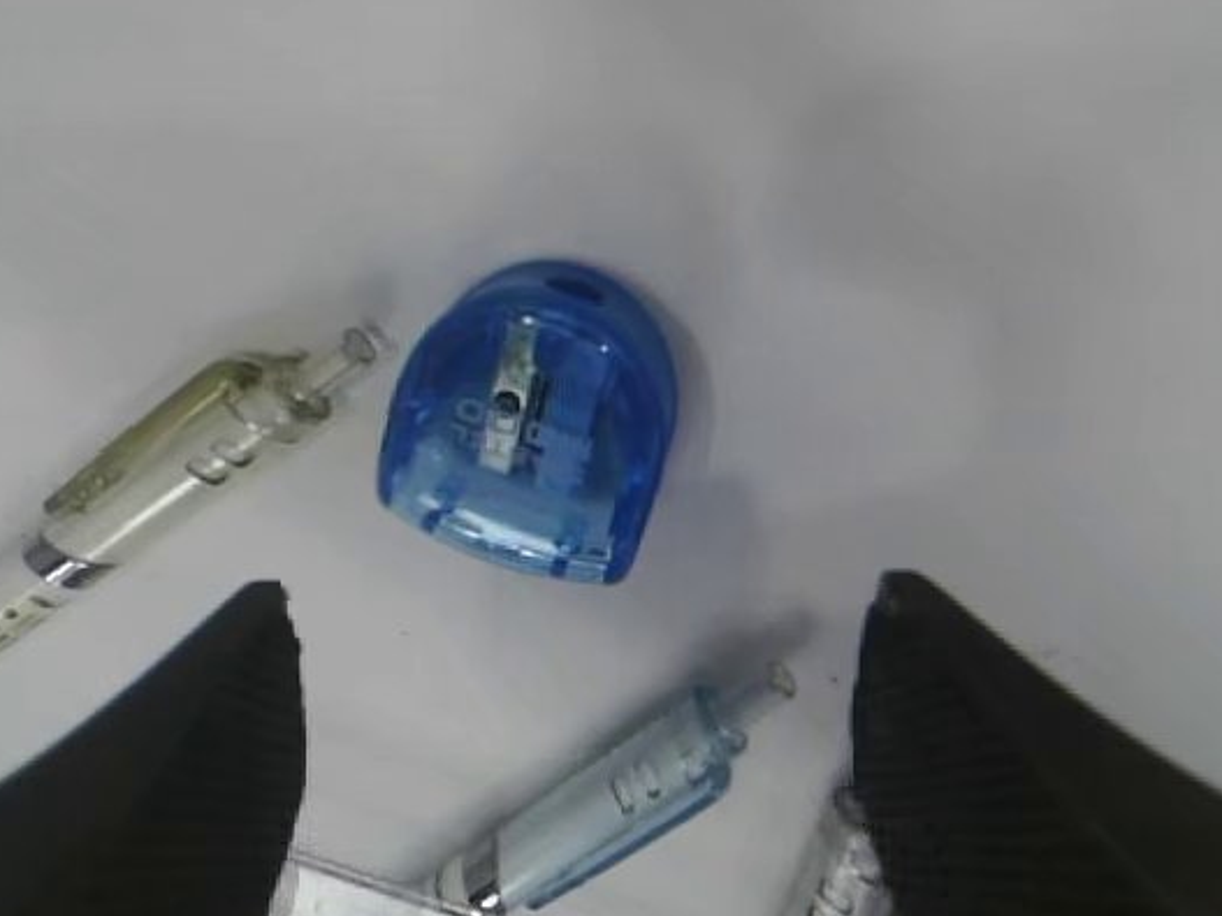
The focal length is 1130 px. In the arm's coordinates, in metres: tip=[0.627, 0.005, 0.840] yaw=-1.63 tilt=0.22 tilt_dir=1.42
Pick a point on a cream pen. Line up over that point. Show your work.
Cream pen: at (117, 532)
Going straight down, the gripper lands at: (613, 483)
Offset right in the picture ≈ -0.074 m
Offset up in the picture ≈ -0.017 m
Picture right, in the arm's axes = (cos(yaw), sin(yaw)) = (cos(-1.63), sin(-1.63)) = (-0.059, -0.998)
Picture up, in the arm's axes = (-sin(yaw), cos(yaw)) = (0.998, -0.059)
Move = offset right · picture right + offset up · picture up = -0.074 · (-0.059, -0.998) + (-0.017) · (0.998, -0.059) = (-0.013, 0.075) m
Goal = tip + move = (0.627, 0.005) + (-0.013, 0.075) = (0.614, 0.080) m
Length of the move = √((-0.013)² + 0.075²) = 0.076 m
Lined up to begin with (within 0.02 m)? 0.076 ≥ 0.02, so no
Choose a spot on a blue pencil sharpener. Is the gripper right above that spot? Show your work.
Blue pencil sharpener: at (527, 425)
Going straight down, the gripper lands at: (613, 483)
Offset right in the picture ≈ -0.011 m
Offset up in the picture ≈ 0.006 m
Picture right, in the arm's axes = (cos(yaw), sin(yaw)) = (cos(-1.63), sin(-1.63)) = (-0.059, -0.998)
Picture up, in the arm's axes = (-sin(yaw), cos(yaw)) = (0.998, -0.059)
Move = offset right · picture right + offset up · picture up = -0.011 · (-0.059, -0.998) + 0.006 · (0.998, -0.059) = (0.007, 0.011) m
Goal = tip + move = (0.627, 0.005) + (0.007, 0.011) = (0.634, 0.016) m
Length of the move = √(0.007² + 0.011²) = 0.013 m
Lined up (within 0.02 m)? 0.013 < 0.02, so yes
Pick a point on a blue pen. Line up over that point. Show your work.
Blue pen: at (611, 796)
Going straight down, the gripper lands at: (613, 483)
Offset right in the picture ≈ 0.000 m
Offset up in the picture ≈ -0.053 m
Picture right, in the arm's axes = (cos(yaw), sin(yaw)) = (cos(-1.63), sin(-1.63)) = (-0.059, -0.998)
Picture up, in the arm's axes = (-sin(yaw), cos(yaw)) = (0.998, -0.059)
Move = offset right · picture right + offset up · picture up = 0.000 · (-0.059, -0.998) + (-0.053) · (0.998, -0.059) = (-0.053, 0.003) m
Goal = tip + move = (0.627, 0.005) + (-0.053, 0.003) = (0.574, 0.008) m
Length of the move = √((-0.053)² + 0.003²) = 0.053 m
Lined up to begin with (within 0.02 m)? 0.053 ≥ 0.02, so no
